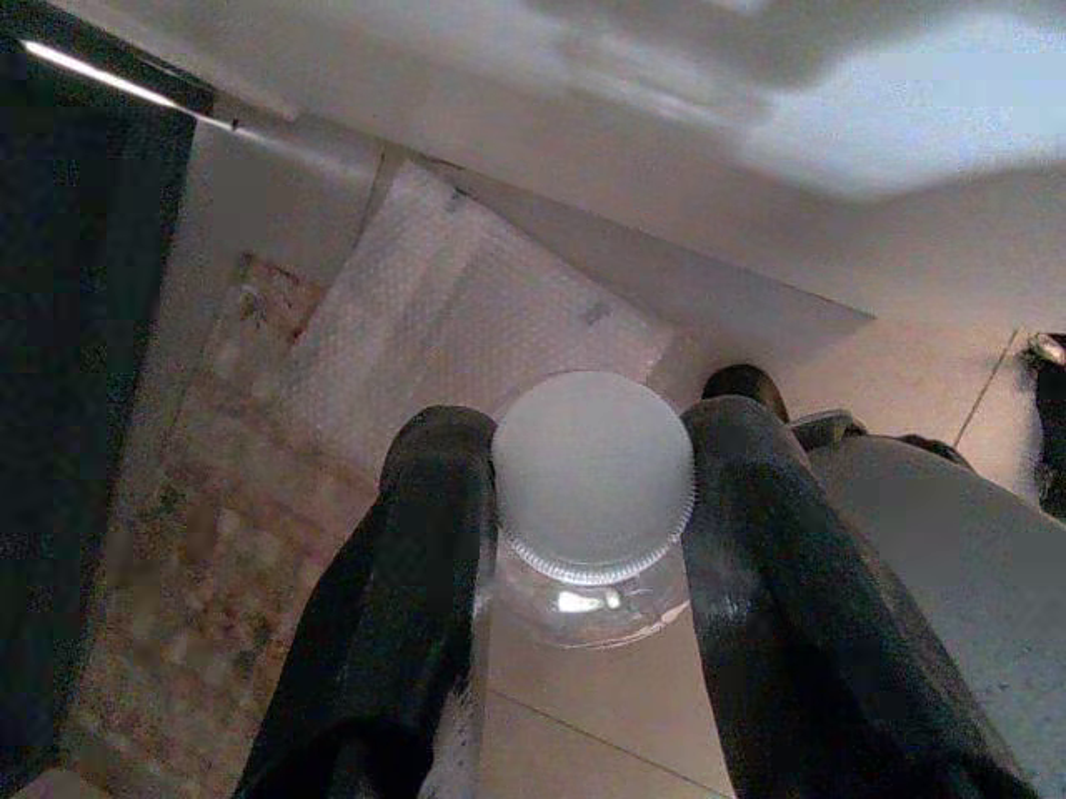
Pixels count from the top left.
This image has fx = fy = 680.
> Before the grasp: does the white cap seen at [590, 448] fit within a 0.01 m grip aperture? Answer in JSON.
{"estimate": false}
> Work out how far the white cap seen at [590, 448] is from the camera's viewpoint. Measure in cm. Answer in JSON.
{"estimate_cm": 8.8}
